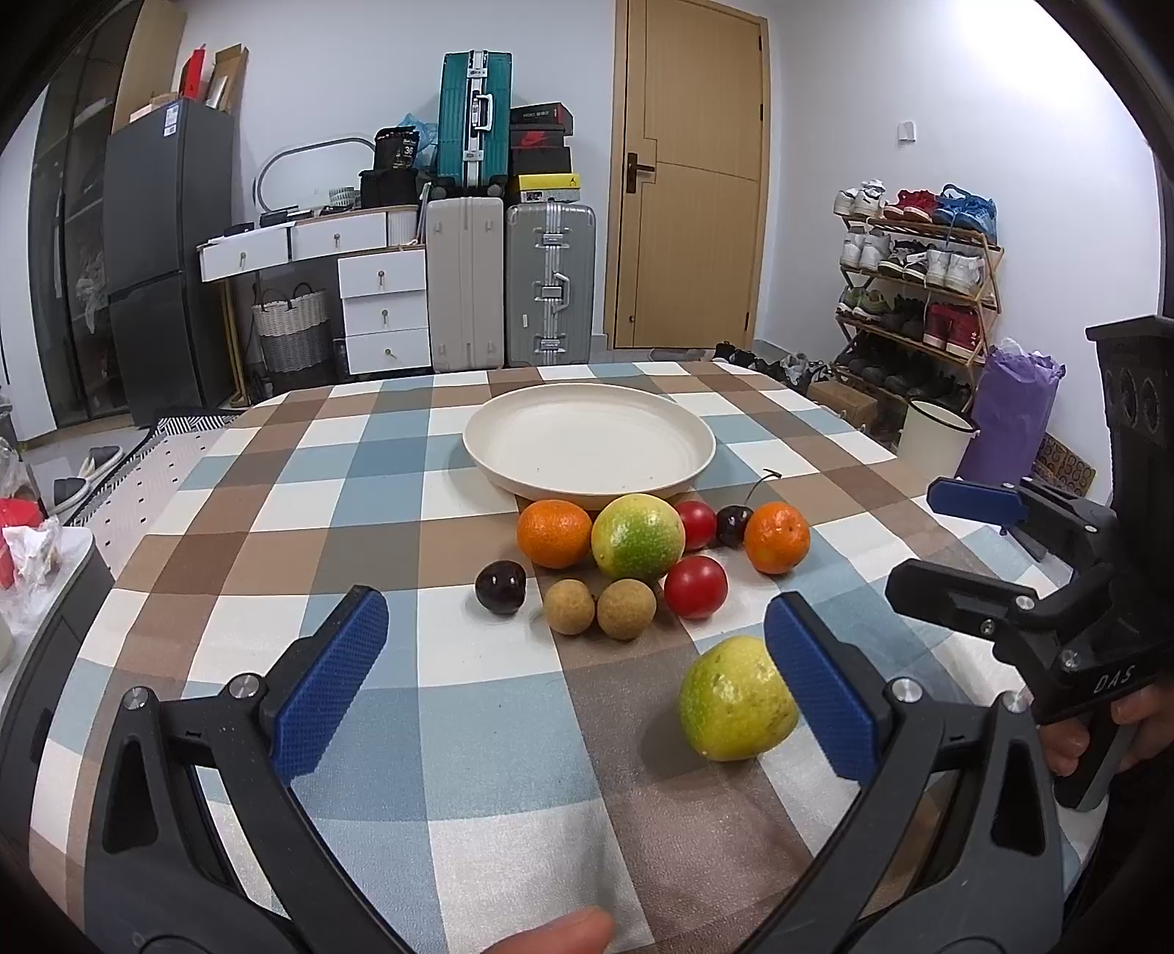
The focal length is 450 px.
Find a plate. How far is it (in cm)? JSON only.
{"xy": [588, 445], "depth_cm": 44.3}
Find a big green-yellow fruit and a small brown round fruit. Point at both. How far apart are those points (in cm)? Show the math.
Big green-yellow fruit: pixel (735, 704), depth ≈ 15.0 cm
Small brown round fruit: pixel (569, 604), depth ≈ 23.2 cm
Gap across the image ≈ 6.8 cm
Depth gap = 23.2 − 15.0 = 8.2 cm
Distance = √(gap across the image² + depth gap²) = √(6.8² + 8.2²) = 10.7 cm
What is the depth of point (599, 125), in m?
2.243
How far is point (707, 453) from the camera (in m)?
0.385
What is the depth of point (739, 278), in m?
2.997
